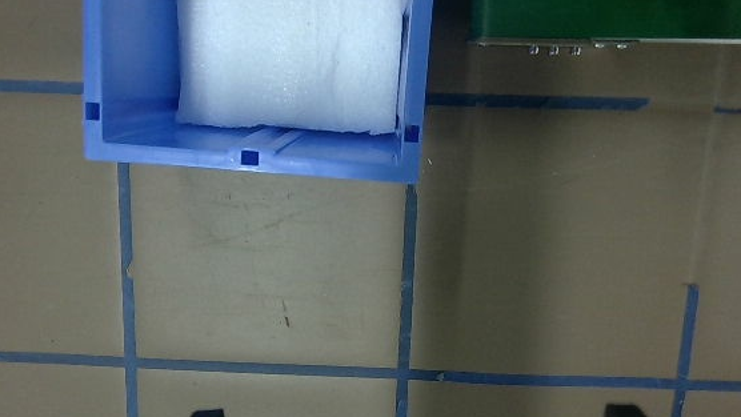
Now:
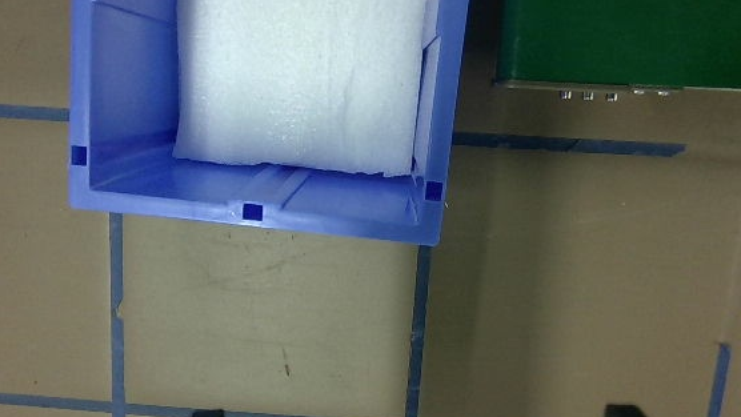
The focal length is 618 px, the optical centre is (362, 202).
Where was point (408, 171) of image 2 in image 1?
[392, 128]
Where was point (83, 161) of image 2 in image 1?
[96, 117]
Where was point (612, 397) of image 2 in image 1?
[590, 338]
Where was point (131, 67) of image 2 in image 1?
[136, 34]
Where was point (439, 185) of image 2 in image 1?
[415, 128]
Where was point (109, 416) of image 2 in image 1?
[123, 371]
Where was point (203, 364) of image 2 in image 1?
[208, 318]
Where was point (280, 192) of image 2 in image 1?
[275, 143]
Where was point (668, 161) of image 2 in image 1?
[633, 115]
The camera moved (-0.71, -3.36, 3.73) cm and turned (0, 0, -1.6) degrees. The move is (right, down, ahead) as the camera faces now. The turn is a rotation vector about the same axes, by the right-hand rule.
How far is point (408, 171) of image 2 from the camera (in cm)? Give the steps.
Match in image 1: (392, 128)
Lens distortion: small
With the camera's turn undone = (392, 128) rotated by (0, 0, 1.6) degrees = (394, 129)
Shift in y = 129 - 171 = -42 px
Pixels from centre = 129 - 202 = -73 px
Depth = (focal length * move down - pixels from centre * move ahead) / shift = (618 * (-3.36) - (-73) * 3.73) / (-42) = (-2076.48 - (-272.29)) / (-42) = -1804.19 / (-42) = 43.0 cm
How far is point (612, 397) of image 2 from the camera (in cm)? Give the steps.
Match in image 1: (590, 338)
Lens distortion: small
With the camera's turn undone = (590, 338) rotated by (0, 0, 1.6) degrees = (586, 344)
Shift in y = 344 - 397 = -53 px
Pixels from centre = 344 - 202 = 142 px
Depth = (focal length * move down - pixels from centre * move ahead) / shift = (618 * (-3.36) - 142 * 3.73) / (-53) = (-2076.48 - 529.66) / (-53) = -2606.14 / (-53) = 49.2 cm
